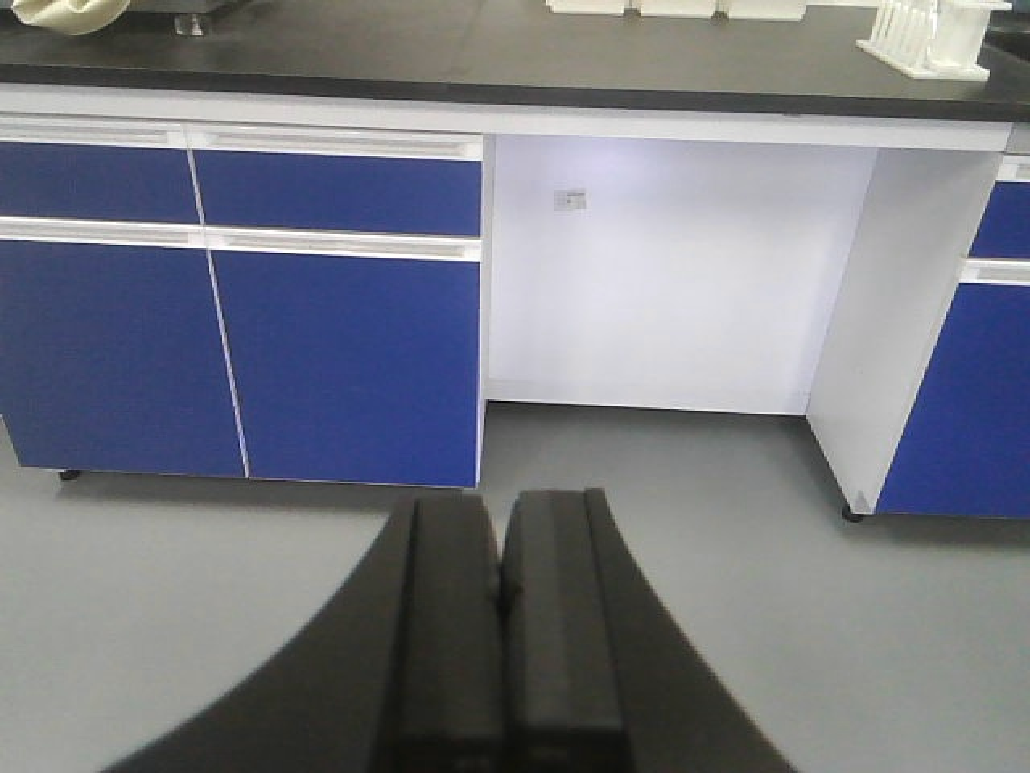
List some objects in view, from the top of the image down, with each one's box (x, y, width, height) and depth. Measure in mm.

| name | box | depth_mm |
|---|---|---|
| white container | [858, 0, 153, 81] | 1067 |
| blue cabinet | [0, 142, 200, 82] | 1095 |
| blue cabinet | [195, 150, 286, 87] | 1089 |
| white electrical outlet | [554, 188, 33, 23] | 1410 |
| blue cabinet | [0, 240, 243, 237] | 1246 |
| blue cabinet | [216, 251, 264, 235] | 1235 |
| blue cabinet | [876, 283, 154, 234] | 1207 |

